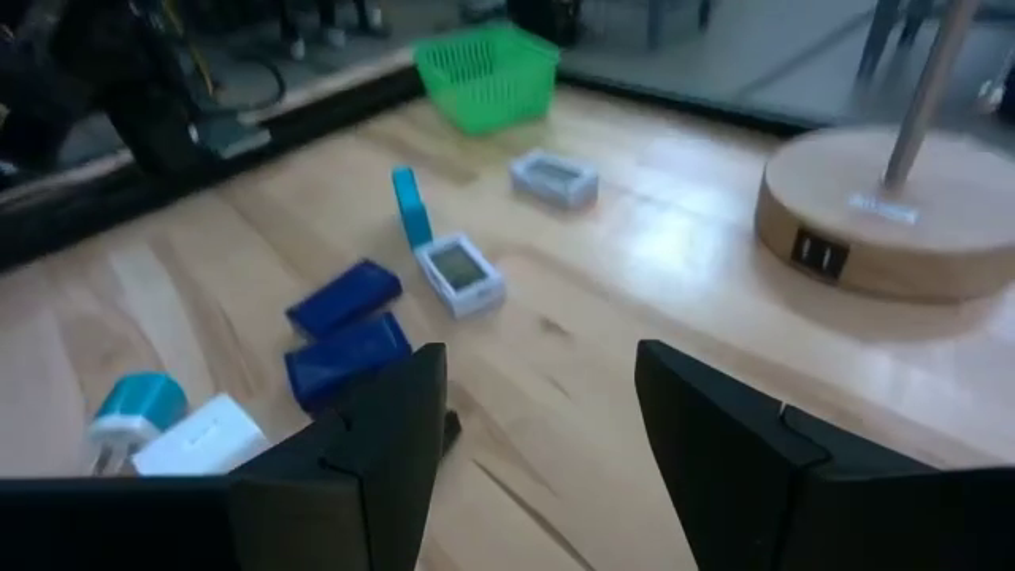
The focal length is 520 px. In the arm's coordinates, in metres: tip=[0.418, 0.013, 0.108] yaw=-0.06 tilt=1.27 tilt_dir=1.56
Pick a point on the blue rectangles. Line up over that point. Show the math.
Blue rectangles: at (344, 297)
Spot straight below the gripper: below the picture
Offset right in the picture ≈ -0.121 m
Offset up in the picture ≈ 0.159 m
Picture right, in the arm's axes = (cos(yaw), sin(yaw)) = (cos(-0.06), sin(-0.06)) = (0.998, -0.060)
Picture up, in the arm's axes = (-sin(yaw), cos(yaw)) = (0.060, 0.998)
Move = offset right × picture right + offset up × picture up = -0.121 × (0.998, -0.060) + 0.159 × (0.060, 0.998) = (-0.111, 0.166) m
New position = tip + move = (0.418, 0.013) + (-0.111, 0.166) = (0.307, 0.179) m
Distance to move = √((-0.111)² + 0.166²) = 0.200 m
Lined up already (within 0.02 m)? 0.200 ≥ 0.02, so no
